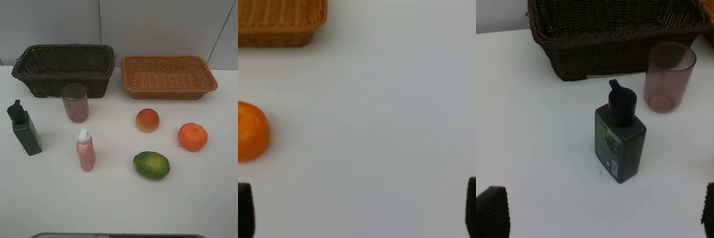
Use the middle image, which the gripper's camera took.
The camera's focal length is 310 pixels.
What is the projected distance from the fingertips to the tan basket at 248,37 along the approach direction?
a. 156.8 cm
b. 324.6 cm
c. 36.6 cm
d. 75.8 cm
c
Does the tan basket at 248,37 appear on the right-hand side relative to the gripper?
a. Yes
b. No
b
